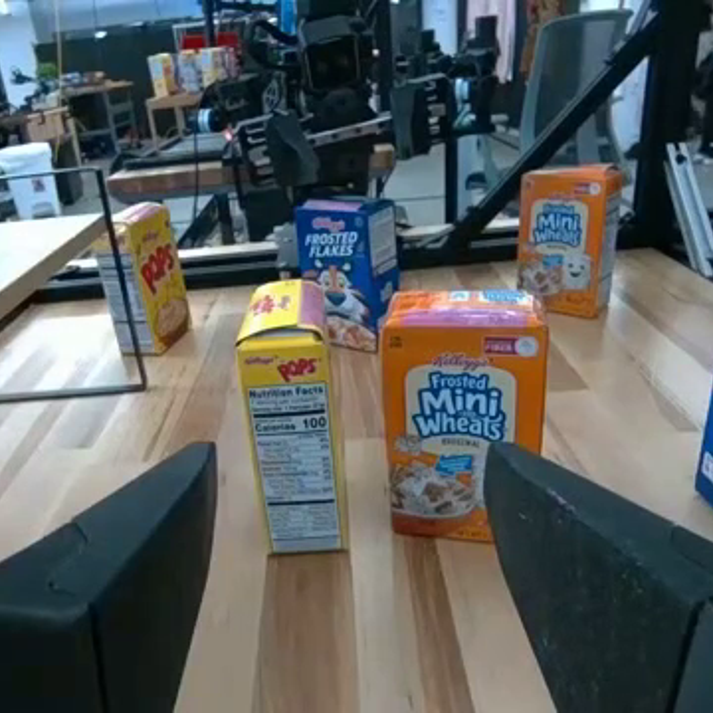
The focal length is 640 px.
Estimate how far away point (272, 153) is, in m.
0.54
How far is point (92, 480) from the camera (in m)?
0.42
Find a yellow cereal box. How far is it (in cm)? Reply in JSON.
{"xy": [282, 345], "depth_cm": 28.6}
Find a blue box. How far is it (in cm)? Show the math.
Position in the image: (347, 248)
Opposite edges: (342, 198), (355, 348)
Size in pixels = √((355 − 342)² + (348 − 198)²) = 151 px
Physical size ≈ 12.7 cm
Distance from the camera = focal length × physical size ÷ size in pixels = 640 × 12.7 ÷ 151 = 53.8 cm
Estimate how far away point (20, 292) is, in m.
0.34
